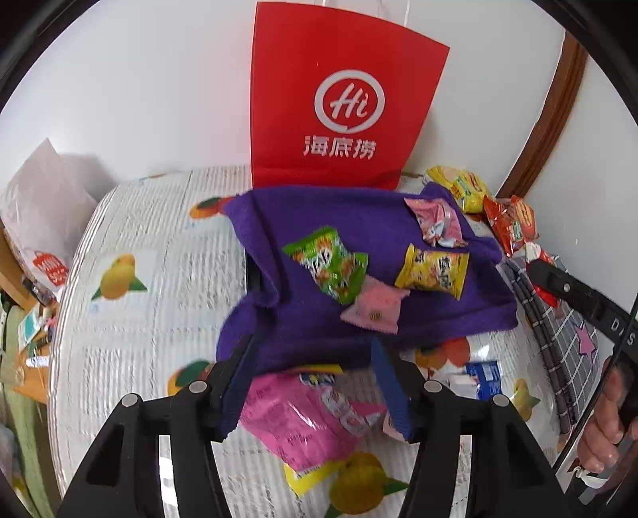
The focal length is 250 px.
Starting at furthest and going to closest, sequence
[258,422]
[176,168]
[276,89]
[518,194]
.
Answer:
[518,194] > [176,168] > [276,89] > [258,422]

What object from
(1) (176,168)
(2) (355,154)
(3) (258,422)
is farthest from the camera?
(1) (176,168)

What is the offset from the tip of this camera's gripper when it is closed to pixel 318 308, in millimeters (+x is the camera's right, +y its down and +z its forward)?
(4, -3, 116)

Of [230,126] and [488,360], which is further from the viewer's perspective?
[230,126]

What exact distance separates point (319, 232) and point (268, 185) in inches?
5.60

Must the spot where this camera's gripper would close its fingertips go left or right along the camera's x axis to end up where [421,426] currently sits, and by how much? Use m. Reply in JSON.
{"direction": "right", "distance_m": 0.033}

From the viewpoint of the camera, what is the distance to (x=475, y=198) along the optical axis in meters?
0.380

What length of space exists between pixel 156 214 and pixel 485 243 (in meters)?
0.489

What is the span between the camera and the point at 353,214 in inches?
13.01

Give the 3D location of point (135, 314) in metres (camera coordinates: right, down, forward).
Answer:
(-0.194, 0.040, 0.211)

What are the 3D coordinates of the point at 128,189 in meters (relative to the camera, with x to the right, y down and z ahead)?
(-0.327, -0.153, 0.317)

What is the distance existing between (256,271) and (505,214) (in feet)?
1.486

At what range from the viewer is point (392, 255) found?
0.999 feet

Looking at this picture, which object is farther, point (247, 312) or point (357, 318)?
point (357, 318)

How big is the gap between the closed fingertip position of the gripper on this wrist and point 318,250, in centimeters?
12.0

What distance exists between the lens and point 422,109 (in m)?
0.241

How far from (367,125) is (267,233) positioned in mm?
184

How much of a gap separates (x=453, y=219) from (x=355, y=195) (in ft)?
0.466

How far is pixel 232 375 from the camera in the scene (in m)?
0.079

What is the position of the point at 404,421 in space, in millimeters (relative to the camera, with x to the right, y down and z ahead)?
(29, 47, 65)

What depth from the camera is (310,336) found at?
227mm

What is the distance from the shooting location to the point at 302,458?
0.430 ft

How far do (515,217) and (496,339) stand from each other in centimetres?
26.9

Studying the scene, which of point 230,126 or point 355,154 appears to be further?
point 230,126

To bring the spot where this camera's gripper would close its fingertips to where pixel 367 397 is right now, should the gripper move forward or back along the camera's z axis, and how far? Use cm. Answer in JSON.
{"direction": "forward", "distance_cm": 7.4}

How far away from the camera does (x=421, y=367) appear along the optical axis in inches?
8.82

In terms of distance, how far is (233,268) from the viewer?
0.863ft
